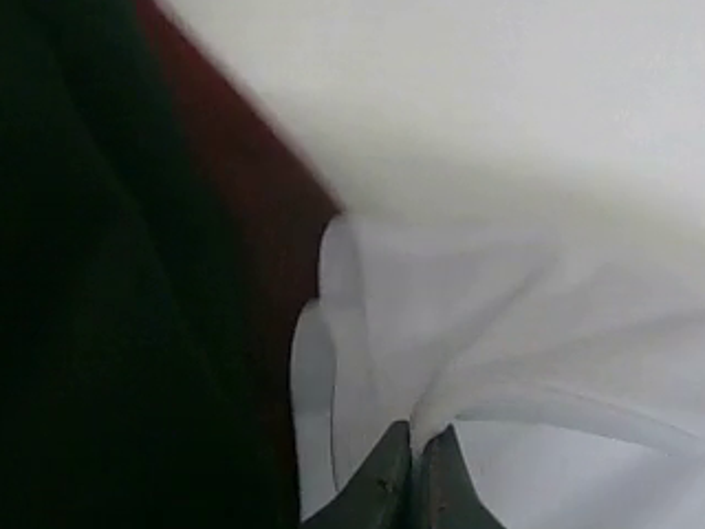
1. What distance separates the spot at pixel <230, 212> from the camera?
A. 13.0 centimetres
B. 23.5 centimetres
B
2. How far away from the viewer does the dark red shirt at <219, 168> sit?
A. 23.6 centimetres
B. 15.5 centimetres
A
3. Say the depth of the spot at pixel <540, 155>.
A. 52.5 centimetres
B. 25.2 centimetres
B
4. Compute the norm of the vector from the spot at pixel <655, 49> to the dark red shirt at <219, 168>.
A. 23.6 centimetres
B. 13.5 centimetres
B
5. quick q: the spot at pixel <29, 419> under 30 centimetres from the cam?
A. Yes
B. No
A
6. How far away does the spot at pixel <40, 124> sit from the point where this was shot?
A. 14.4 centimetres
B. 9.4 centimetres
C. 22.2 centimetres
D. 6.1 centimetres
C
